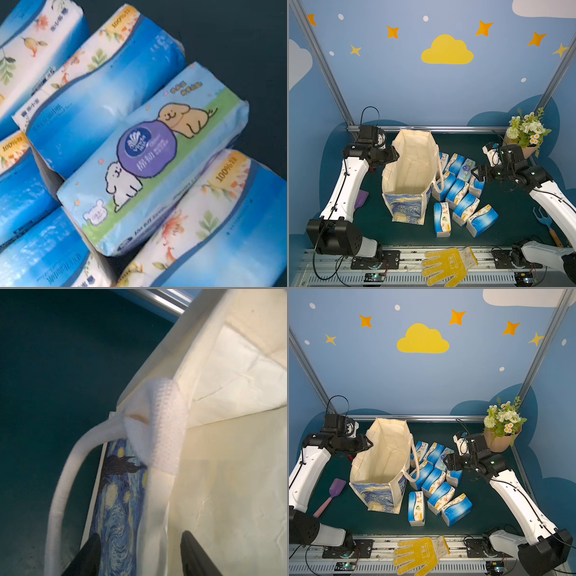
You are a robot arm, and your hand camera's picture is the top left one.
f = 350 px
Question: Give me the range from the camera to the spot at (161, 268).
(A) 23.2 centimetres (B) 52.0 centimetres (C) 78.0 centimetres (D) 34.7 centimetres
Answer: (A) 23.2 centimetres

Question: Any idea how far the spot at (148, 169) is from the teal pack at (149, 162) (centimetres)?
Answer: 0.5 centimetres

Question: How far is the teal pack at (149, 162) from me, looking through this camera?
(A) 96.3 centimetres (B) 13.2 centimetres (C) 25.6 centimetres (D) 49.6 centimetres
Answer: (C) 25.6 centimetres

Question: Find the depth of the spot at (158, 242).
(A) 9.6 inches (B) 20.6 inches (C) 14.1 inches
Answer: (A) 9.6 inches

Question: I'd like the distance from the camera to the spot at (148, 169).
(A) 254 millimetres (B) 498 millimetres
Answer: (A) 254 millimetres

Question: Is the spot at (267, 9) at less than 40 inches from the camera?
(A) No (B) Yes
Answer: (B) Yes

